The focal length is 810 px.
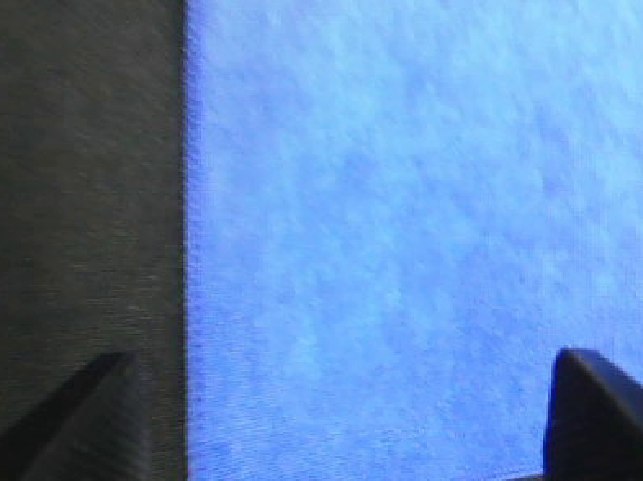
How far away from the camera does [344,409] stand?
288mm

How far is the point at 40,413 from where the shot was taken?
0.323ft

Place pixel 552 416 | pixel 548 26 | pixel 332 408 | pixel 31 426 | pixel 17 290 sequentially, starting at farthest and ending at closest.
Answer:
1. pixel 548 26
2. pixel 332 408
3. pixel 17 290
4. pixel 552 416
5. pixel 31 426

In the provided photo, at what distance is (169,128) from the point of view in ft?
0.881

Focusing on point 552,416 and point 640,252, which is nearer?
point 552,416

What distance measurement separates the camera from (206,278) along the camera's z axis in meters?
0.268

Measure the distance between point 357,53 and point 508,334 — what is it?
0.129m

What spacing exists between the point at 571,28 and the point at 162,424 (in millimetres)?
254

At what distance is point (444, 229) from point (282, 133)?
0.078m

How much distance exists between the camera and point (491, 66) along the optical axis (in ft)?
1.123

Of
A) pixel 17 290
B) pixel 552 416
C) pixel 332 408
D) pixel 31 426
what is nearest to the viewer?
pixel 31 426

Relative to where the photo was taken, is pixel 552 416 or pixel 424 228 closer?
pixel 552 416

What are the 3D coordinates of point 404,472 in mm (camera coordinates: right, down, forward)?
(30, 84, 298)

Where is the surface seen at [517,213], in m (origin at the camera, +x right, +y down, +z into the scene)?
(0.083, -0.011, 0.339)

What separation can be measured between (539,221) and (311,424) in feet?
0.447

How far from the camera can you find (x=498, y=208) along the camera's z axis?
335 millimetres

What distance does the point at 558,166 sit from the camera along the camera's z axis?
13.97 inches

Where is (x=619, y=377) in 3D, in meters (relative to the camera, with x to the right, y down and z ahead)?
(0.039, 0.018, 0.108)

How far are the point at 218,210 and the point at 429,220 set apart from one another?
8.9 cm

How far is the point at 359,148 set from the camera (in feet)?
0.998

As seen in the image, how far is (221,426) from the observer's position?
26.6cm

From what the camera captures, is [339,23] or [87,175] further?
[339,23]

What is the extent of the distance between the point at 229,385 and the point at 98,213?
0.070 metres
